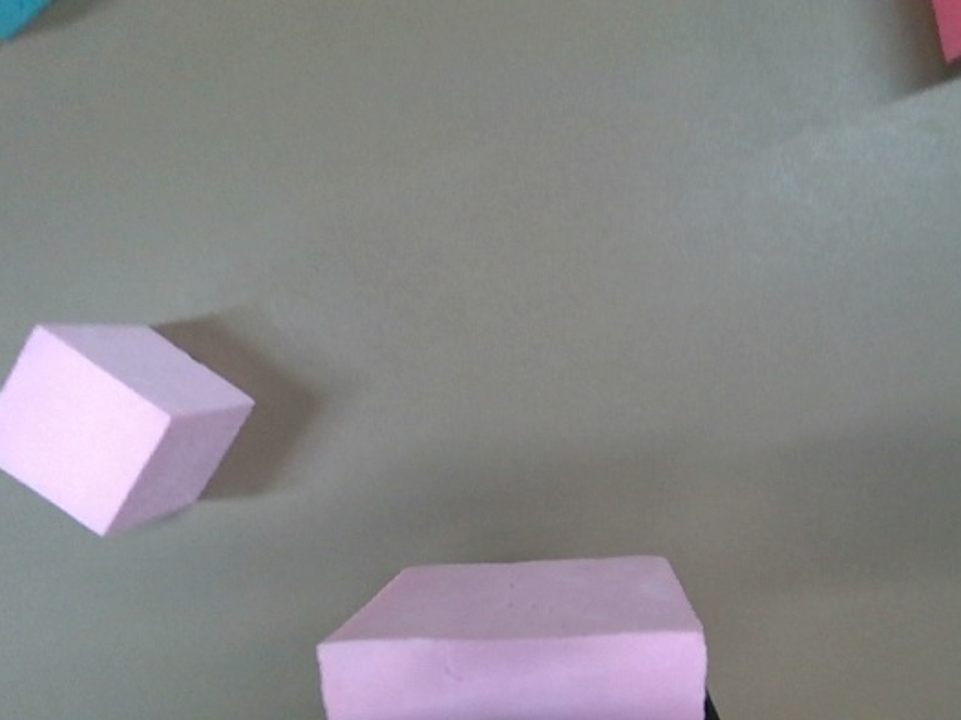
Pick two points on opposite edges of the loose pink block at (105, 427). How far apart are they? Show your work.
Actual size ≈ 8.3 cm
Edges: (55, 504), (165, 339)
Size in pixels = √((165 − 55)² + (504 − 339)²) = 198 px
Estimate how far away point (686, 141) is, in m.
0.287
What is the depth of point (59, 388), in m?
0.266
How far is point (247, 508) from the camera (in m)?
0.332
